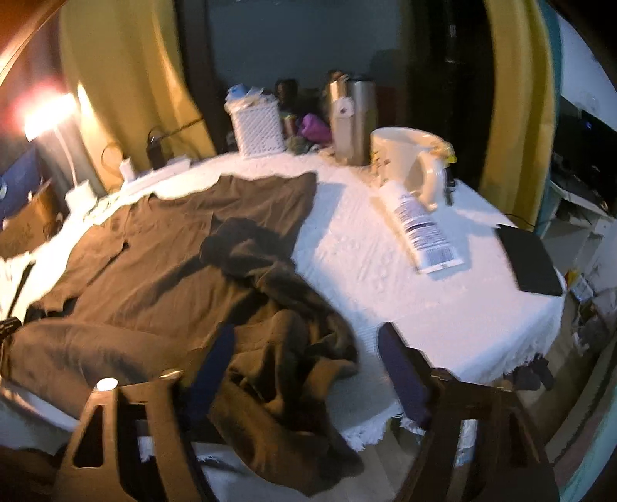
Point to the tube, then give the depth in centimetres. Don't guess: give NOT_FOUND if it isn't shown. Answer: x=420, y=232, 21 centimeters
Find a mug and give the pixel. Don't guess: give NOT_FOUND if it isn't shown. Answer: x=404, y=162
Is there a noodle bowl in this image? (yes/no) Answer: no
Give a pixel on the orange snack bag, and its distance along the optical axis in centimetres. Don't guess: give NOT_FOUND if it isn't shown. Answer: NOT_FOUND
